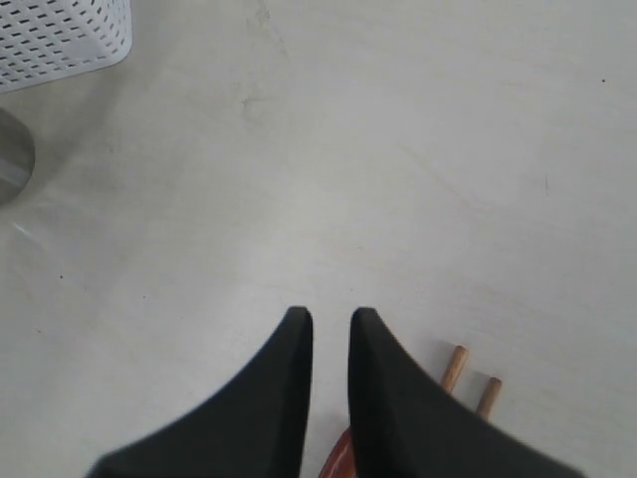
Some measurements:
Is the chopsticks at pixel column 456, row 365 less than 200 millimeters out from the lens? Write 1 for yes and 0 for no. 0
How far apart are the spot at pixel column 347, row 156 and the chopsticks at pixel column 456, row 365 in real space, point to point? roughly 125 millimeters
What's the range from the camera to the spot at pixel column 504, row 227? I'd estimate 260 millimeters.
Who's farther from the camera here, the spot at pixel column 578, row 460 or the spot at pixel column 476, row 103? It would be the spot at pixel column 476, row 103.
